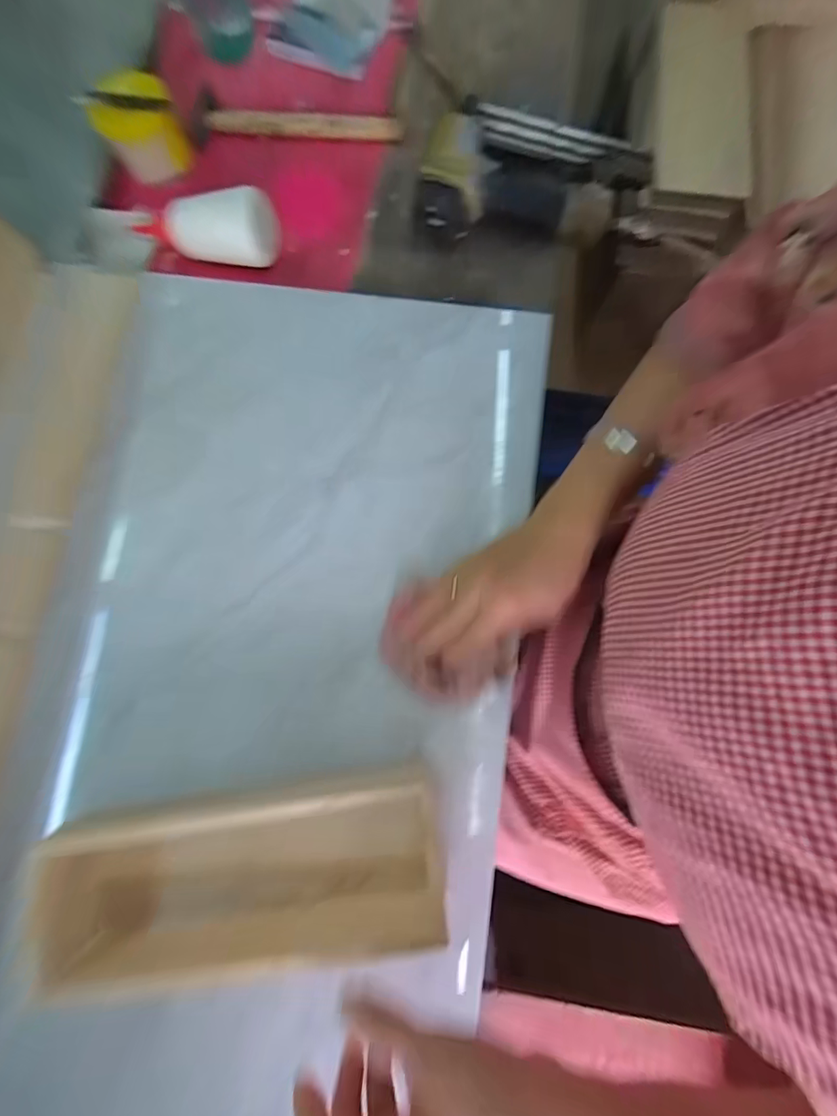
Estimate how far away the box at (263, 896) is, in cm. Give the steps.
Edge pixels: (26, 922), (445, 853)
Actual span ≈ 31.6 cm
Apparent span = sqrt((445 - 26)^2 + (922 - 853)^2) = 425 px
Focal length ≈ 430 px
Distance = focal length * actual span / apparent span = 430 * 31.6 / 425 = 32.0 cm
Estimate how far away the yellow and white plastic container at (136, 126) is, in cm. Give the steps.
Edge pixels: (114, 73), (164, 184)
Actual span ≈ 13.2 cm
Apparent span = sqrt((164 - 114)^2 + (184 - 73)^2) = 122 px
Distance = focal length * actual span / apparent span = 430 * 13.2 / 122 = 46.5 cm
